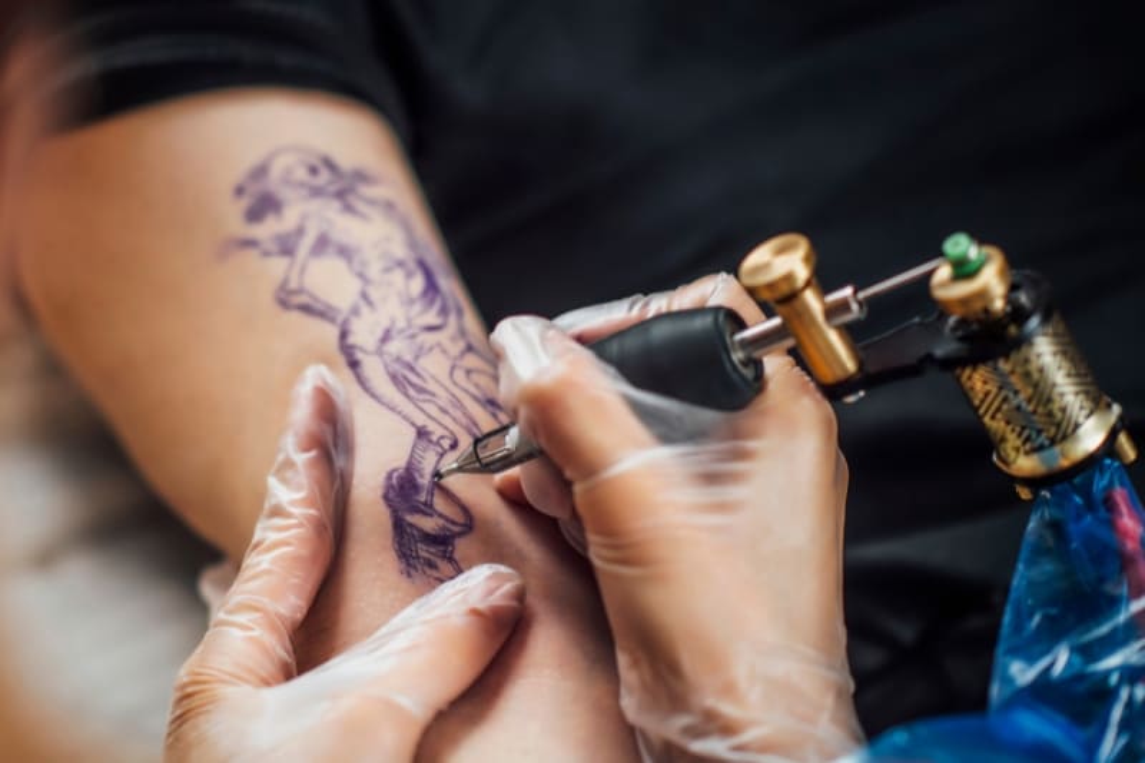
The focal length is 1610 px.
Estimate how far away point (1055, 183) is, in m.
0.575
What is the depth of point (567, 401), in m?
0.391
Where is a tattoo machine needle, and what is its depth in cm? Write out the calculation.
Position in the image: (687, 361)
Opposite edges: (434, 477), (941, 262)
Span in pixels = √((941 - 434)² + (477 - 262)²) = 551 px
Actual span ≈ 13.4 cm
Depth = focal length · actual span / span in pixels = 1610 · 13.4 / 551 = 39.2 cm
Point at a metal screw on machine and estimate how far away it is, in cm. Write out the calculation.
Position in the image: (800, 304)
Opposite edges: (763, 242), (845, 380)
Span in pixels = √((845 - 763)² + (380 - 242)²) = 161 px
Actual span ≈ 3.7 cm
Depth = focal length · actual span / span in pixels = 1610 · 3.7 / 161 = 37.0 cm
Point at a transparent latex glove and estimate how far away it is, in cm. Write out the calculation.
Position in the image: (276, 601)
Opposite edges: (299, 759), (334, 378)
Span in pixels = √((334 - 299)² + (759 - 378)²) = 383 px
Actual span ≈ 9.9 cm
Depth = focal length · actual span / span in pixels = 1610 · 9.9 / 383 = 41.6 cm
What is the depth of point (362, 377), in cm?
48.4
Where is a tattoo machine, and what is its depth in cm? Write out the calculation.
Position in the image: (952, 337)
Opposite edges: (442, 468), (1089, 371)
Span in pixels = √((1089 - 442)² + (468 - 371)²) = 654 px
Actual span ≈ 15.2 cm
Depth = focal length · actual span / span in pixels = 1610 · 15.2 / 654 = 37.4 cm
